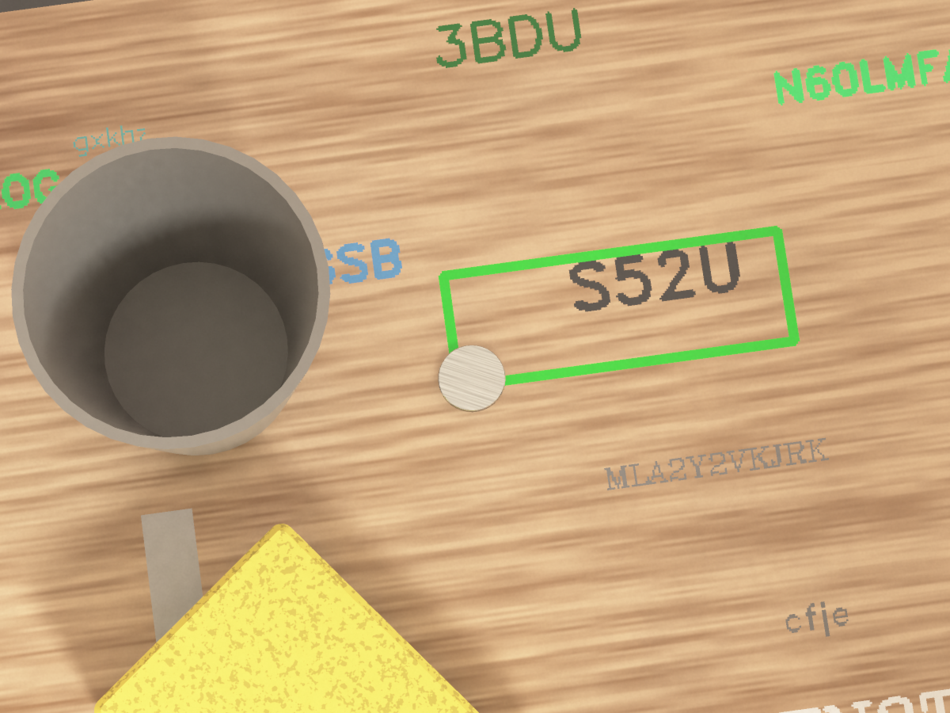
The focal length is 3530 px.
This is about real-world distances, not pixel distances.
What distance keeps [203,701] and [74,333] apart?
0.105 meters

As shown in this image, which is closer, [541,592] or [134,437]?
[134,437]

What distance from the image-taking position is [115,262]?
95.6 centimetres

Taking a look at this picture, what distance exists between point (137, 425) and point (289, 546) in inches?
2.38

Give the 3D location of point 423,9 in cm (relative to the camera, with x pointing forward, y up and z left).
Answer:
(99.6, 9.8, 1.4)

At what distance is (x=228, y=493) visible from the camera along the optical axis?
3.182 ft

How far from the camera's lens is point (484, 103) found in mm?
991

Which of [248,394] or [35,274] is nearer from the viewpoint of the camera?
[35,274]

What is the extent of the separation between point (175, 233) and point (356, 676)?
0.434ft

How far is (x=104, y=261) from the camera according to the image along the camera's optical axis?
95.0 cm

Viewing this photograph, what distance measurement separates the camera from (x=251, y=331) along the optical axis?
3.197 feet

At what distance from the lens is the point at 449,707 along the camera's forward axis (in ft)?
3.020

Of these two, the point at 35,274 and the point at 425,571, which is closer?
the point at 35,274

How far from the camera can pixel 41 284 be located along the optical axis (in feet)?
2.988

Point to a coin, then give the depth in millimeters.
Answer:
(471, 378), 974 millimeters

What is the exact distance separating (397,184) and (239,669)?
5.91 inches

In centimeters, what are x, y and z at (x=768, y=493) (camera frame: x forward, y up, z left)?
(96.9, -3.8, -8.1)

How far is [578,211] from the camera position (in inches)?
38.77
